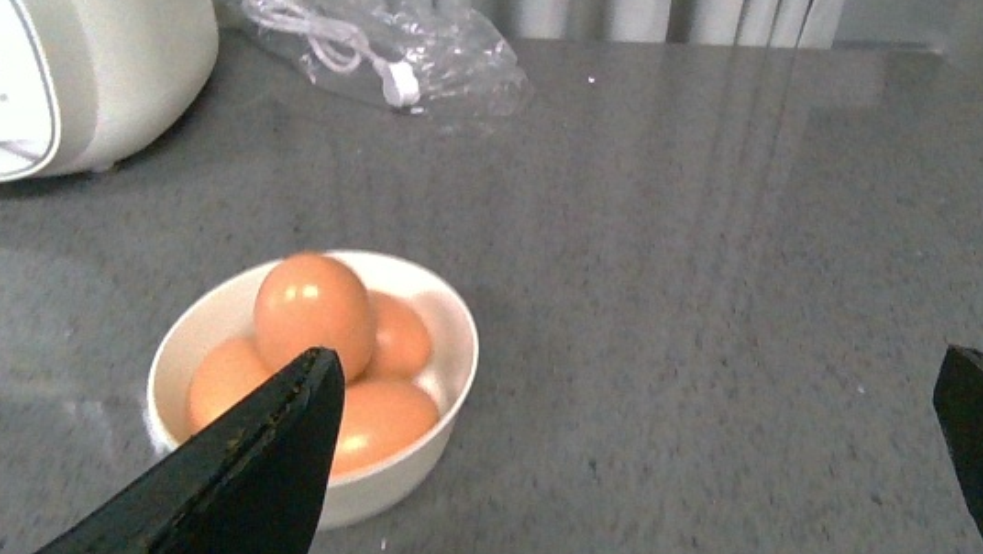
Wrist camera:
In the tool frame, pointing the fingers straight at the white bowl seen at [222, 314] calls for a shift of 14.9 centimeters to the left and 11.7 centimeters down.
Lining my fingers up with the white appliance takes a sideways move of 25.3 centimeters to the left.
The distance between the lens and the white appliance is 37.3 centimeters.
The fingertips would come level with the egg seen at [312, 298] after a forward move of 12.9 centimeters.
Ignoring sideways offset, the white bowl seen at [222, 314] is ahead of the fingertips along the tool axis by 15.7 centimeters.
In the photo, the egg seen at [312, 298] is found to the left of the gripper.
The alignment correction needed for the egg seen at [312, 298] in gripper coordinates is 9.8 centimeters to the left and 8.7 centimeters down.
